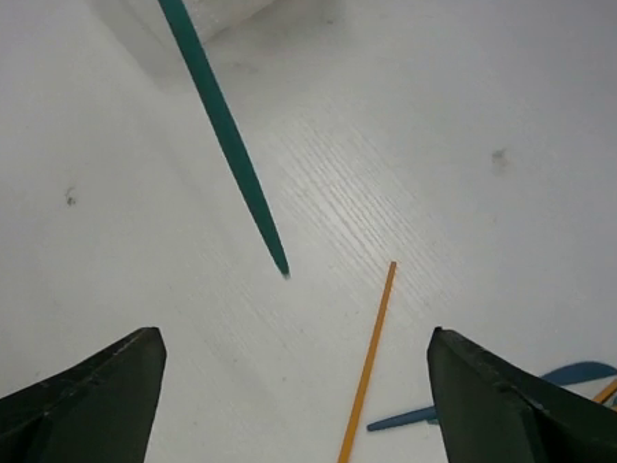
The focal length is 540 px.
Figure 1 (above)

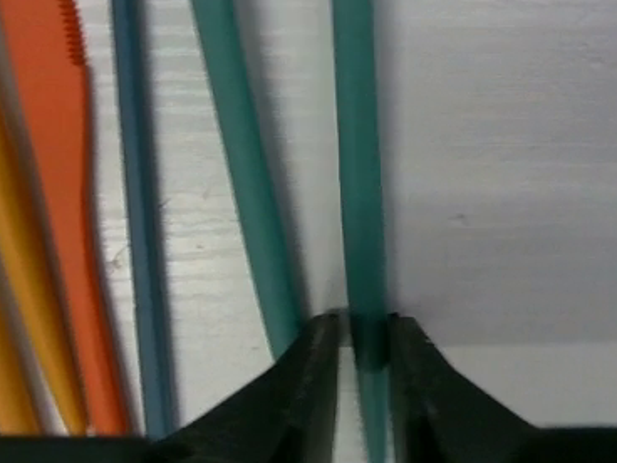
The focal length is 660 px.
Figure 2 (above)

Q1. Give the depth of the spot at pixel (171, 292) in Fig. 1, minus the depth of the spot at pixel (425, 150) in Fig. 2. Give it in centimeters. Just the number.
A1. 29.1

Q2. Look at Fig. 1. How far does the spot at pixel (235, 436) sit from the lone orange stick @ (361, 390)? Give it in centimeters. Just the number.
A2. 9.8

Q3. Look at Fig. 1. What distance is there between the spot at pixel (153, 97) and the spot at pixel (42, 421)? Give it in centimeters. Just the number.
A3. 43.3

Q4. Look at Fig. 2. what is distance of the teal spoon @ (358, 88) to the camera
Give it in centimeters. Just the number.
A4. 12.2

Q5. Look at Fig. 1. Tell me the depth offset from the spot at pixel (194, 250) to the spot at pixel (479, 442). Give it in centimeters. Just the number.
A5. -32.3

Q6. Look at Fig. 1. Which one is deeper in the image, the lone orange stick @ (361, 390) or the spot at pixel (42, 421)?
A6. lone orange stick @ (361, 390)

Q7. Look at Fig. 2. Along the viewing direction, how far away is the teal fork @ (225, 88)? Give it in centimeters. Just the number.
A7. 12.4

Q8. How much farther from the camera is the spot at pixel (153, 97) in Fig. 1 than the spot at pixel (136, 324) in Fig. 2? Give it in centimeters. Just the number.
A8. 32.8

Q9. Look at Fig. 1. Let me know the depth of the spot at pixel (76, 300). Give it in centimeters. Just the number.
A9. 42.3

